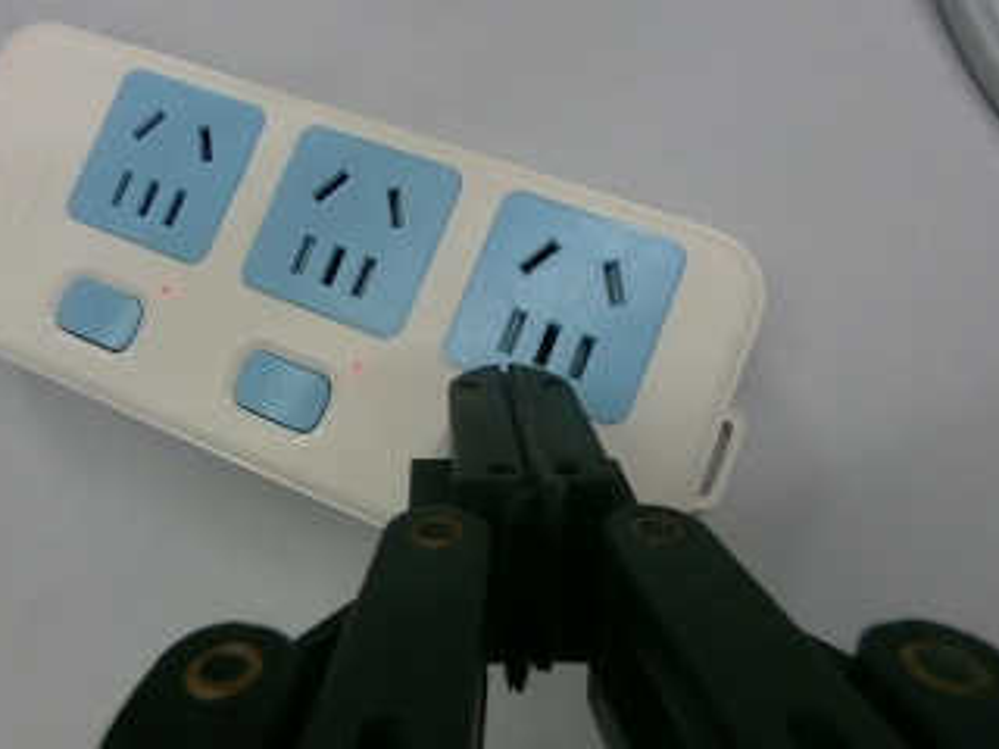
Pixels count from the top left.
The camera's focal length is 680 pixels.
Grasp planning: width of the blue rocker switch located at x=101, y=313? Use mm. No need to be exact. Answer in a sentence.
The true width of the blue rocker switch located at x=101, y=313 is 12 millimetres.
